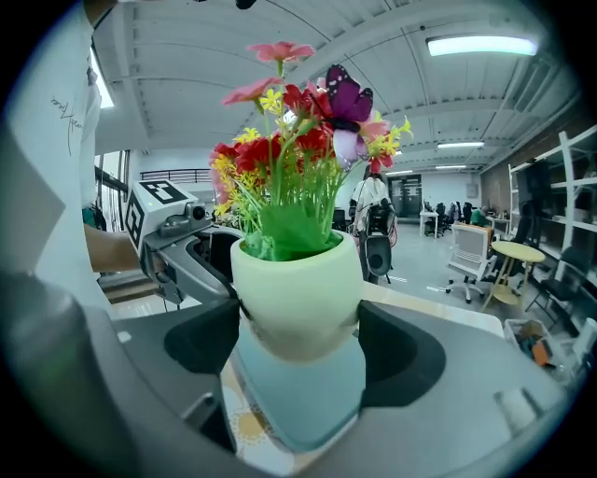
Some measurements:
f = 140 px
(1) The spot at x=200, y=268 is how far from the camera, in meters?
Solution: The depth is 0.109 meters.
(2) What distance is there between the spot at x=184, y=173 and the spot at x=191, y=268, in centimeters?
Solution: My estimate is 923.5 centimeters.
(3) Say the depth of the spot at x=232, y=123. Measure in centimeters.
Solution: That's 229.5 centimeters.
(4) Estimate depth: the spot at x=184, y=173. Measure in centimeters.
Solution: 607.5 centimeters.
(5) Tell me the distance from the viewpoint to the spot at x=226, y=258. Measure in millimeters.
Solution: Maybe 190 millimeters.
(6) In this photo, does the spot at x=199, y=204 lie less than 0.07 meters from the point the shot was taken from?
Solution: no
